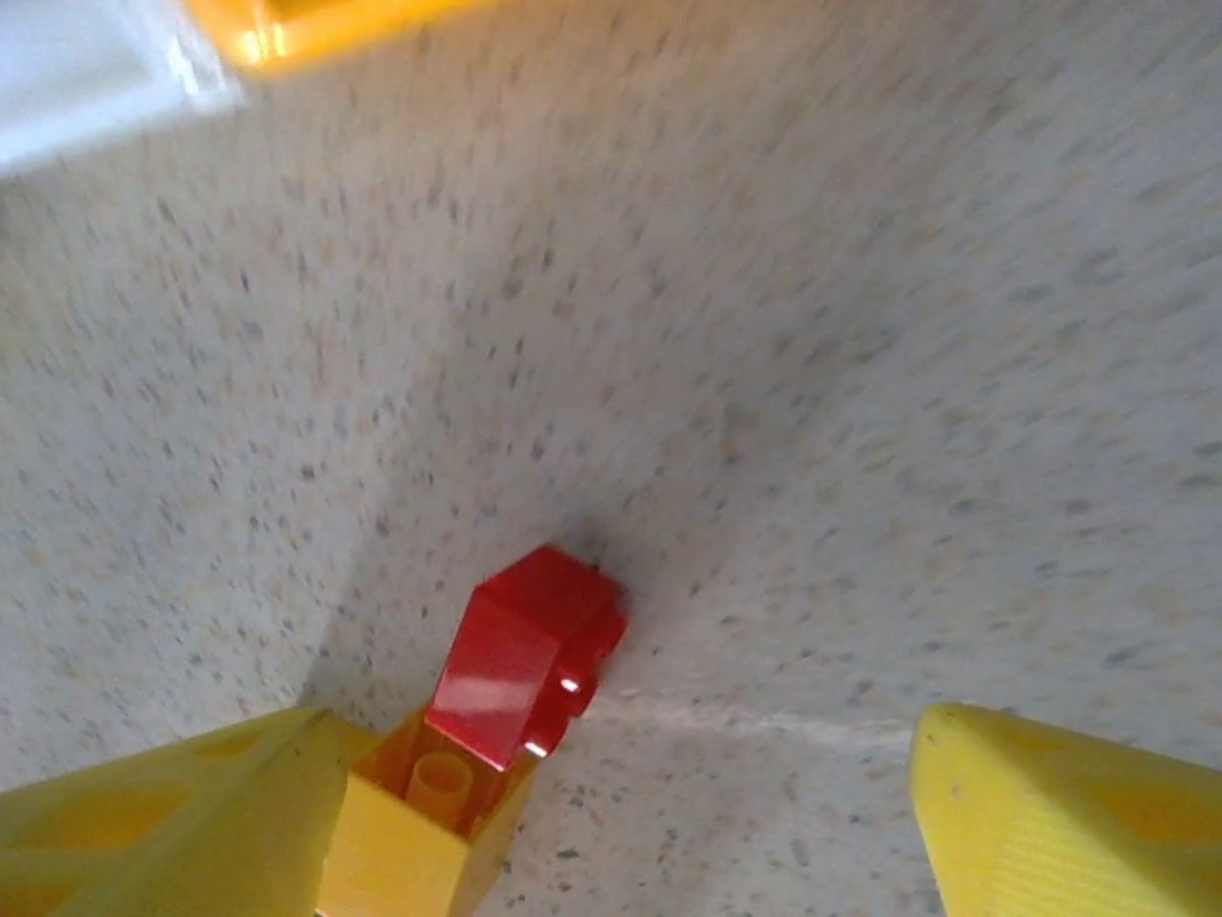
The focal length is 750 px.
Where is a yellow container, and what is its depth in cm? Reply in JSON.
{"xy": [264, 37], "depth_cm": 12.5}
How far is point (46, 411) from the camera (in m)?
0.21
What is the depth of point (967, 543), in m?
0.14
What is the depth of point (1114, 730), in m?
0.13
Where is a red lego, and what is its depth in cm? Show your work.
Position in the image: (537, 631)
Edges: (478, 755), (573, 559)
Span in pixels = sqrt((573 - 478)**2 + (755 - 559)**2) = 218 px
True span ~ 4.2 cm
Depth = focal length * true span / span in pixels = 750 * 4.2 / 218 = 14.4 cm
